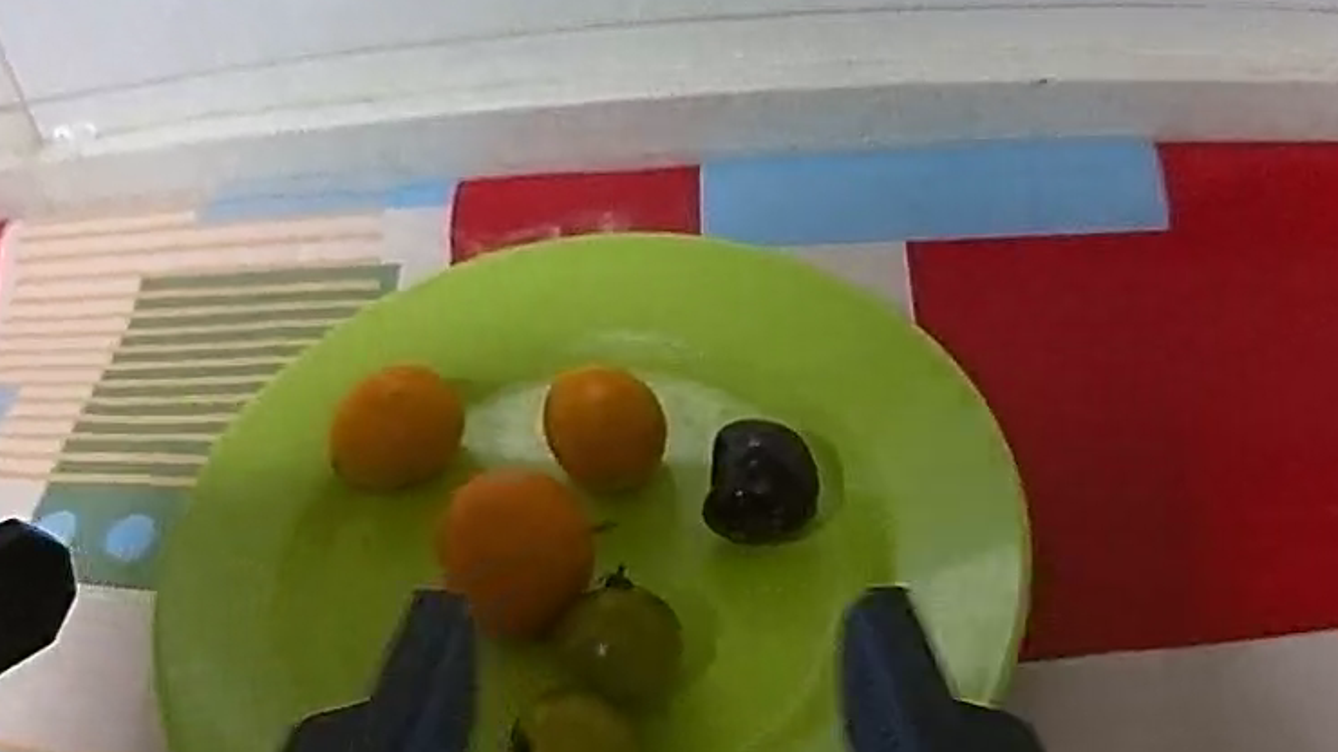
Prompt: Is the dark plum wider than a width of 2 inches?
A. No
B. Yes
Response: A

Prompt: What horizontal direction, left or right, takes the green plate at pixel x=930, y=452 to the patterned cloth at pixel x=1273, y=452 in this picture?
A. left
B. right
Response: B

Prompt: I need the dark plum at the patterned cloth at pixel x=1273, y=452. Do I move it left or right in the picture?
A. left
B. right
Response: B

